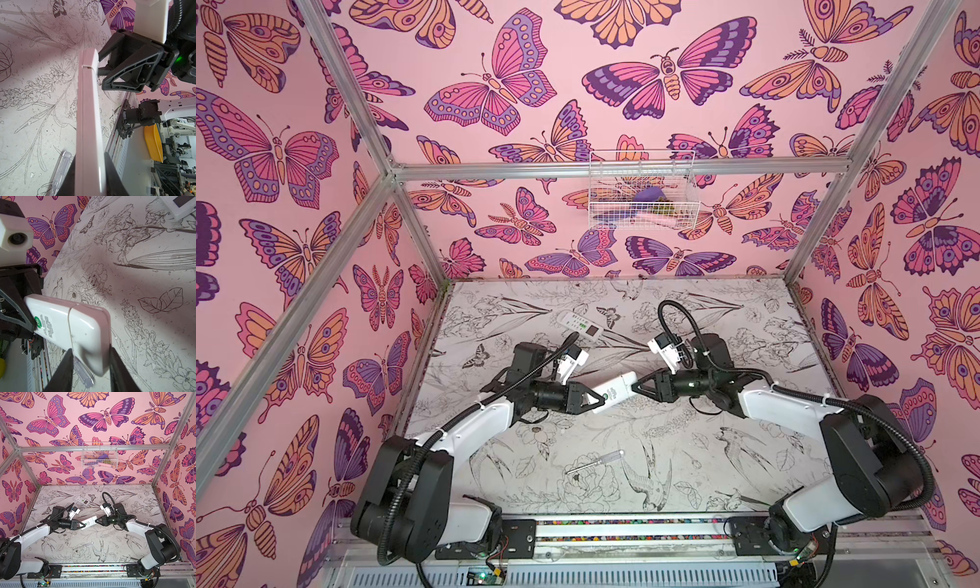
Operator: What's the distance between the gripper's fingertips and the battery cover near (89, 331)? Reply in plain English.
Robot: Straight-line range from the fingertips to the battery cover near (89, 331): 0.022 meters.
